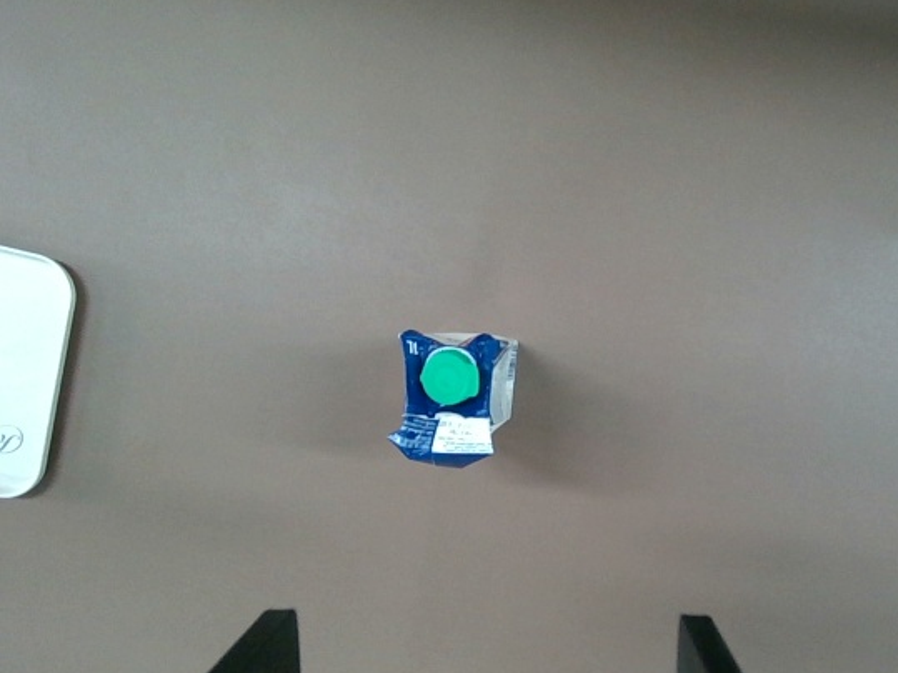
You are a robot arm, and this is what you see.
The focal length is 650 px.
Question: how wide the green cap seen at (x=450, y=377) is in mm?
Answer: 35 mm

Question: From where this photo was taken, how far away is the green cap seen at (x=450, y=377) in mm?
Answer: 377 mm

